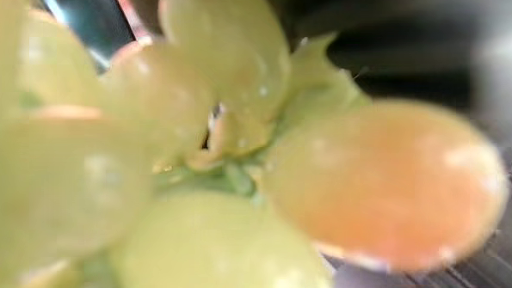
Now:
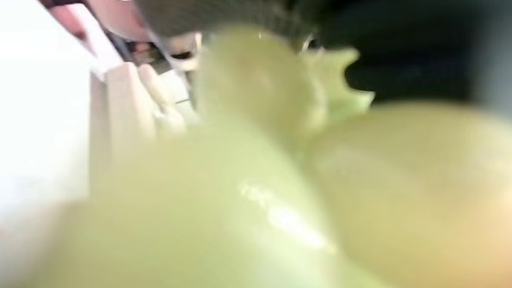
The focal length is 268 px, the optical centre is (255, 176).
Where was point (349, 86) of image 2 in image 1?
on the gripper
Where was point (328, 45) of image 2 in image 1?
on the gripper
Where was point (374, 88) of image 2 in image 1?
on the gripper
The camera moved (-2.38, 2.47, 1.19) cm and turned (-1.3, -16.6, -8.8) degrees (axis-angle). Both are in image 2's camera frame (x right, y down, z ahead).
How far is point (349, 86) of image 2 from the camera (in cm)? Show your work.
In image 1: it moves with the camera, so can't triangulate
Estimated depth ≈ 7.8 cm
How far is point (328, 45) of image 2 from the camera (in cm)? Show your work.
In image 1: it moves with the camera, so can't triangulate
Estimated depth ≈ 6.9 cm
